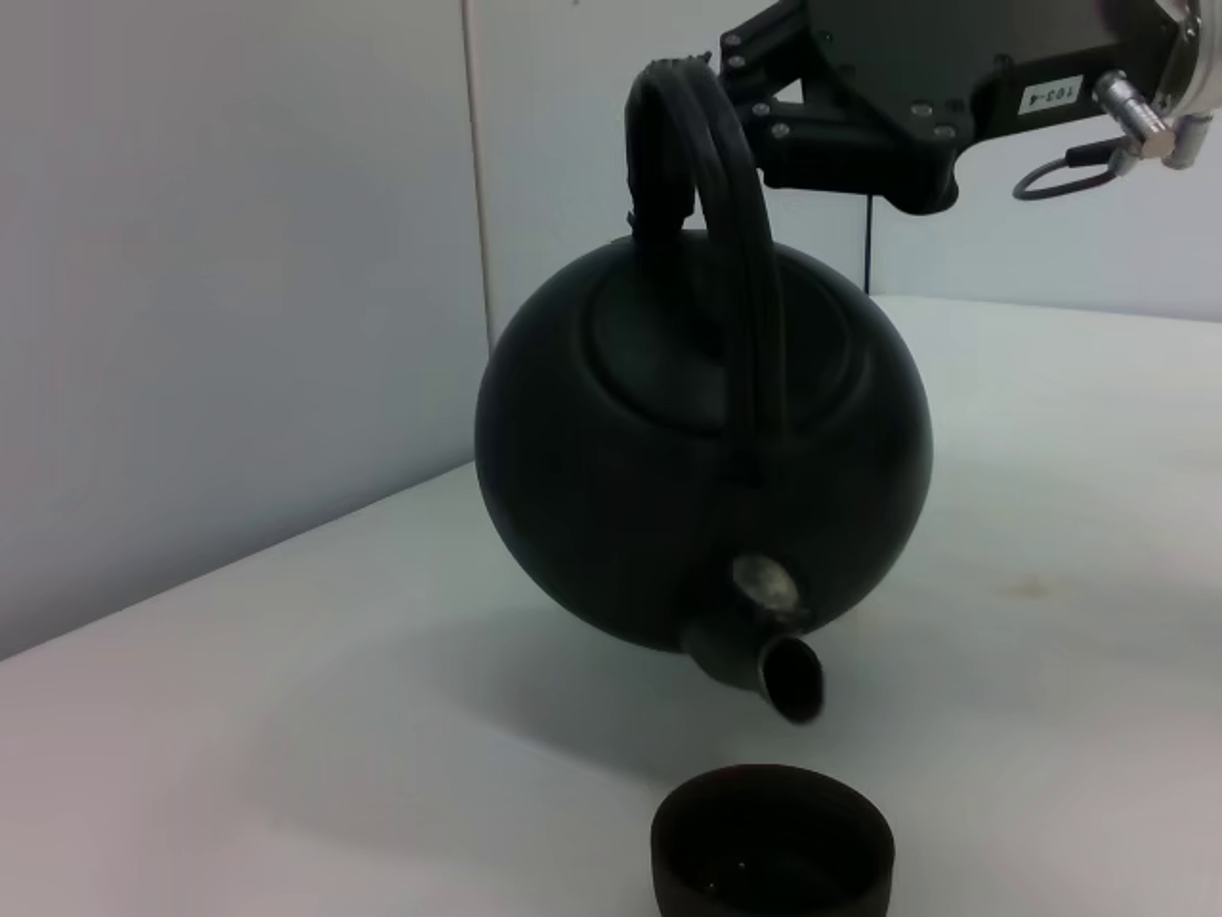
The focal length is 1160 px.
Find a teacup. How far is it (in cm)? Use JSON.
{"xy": [774, 849], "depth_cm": 27.6}
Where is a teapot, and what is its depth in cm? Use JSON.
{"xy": [703, 469], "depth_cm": 26.8}
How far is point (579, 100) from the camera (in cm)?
58.4
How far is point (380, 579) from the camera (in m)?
0.452
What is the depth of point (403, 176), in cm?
50.7
